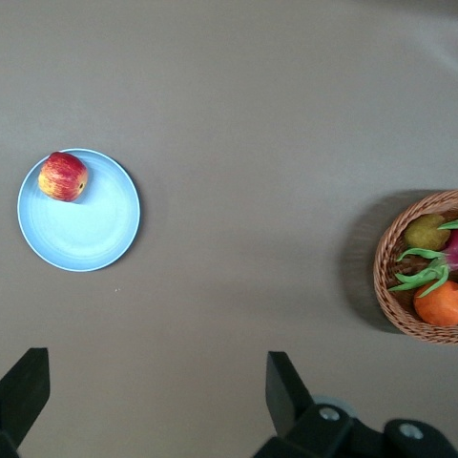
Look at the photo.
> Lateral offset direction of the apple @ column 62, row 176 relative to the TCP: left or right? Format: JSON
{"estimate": "left"}
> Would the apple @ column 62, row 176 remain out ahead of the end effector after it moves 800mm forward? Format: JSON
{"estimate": false}
